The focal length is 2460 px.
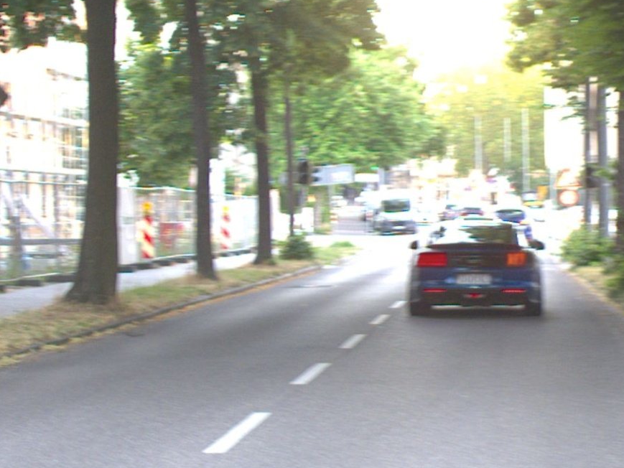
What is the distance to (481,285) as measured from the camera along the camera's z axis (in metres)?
33.4

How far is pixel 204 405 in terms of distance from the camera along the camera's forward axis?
18773mm

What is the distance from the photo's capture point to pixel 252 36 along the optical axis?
58.7 meters

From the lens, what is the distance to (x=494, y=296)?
33.5 m

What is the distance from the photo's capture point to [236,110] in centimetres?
5943

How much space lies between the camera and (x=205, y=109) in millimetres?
59292

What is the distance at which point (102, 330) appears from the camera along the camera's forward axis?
31260 millimetres

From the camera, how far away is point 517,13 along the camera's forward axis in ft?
250

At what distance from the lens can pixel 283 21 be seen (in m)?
58.5
